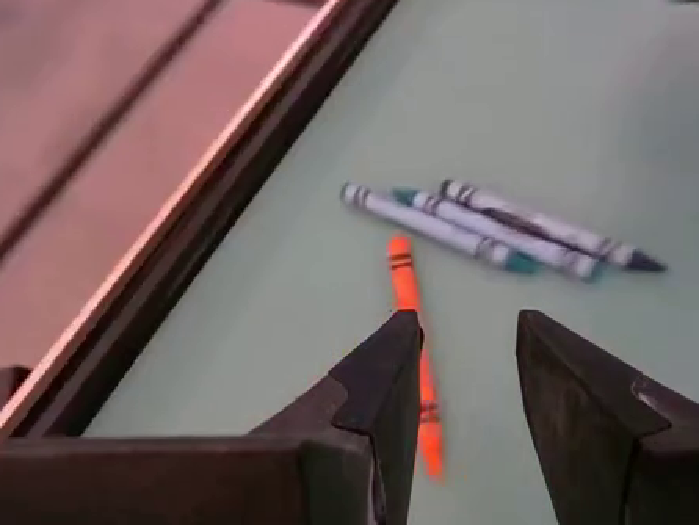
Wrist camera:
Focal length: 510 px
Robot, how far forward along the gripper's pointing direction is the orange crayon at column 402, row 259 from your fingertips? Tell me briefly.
Close to 3.7 in.
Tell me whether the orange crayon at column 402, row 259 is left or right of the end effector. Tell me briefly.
The orange crayon at column 402, row 259? left.
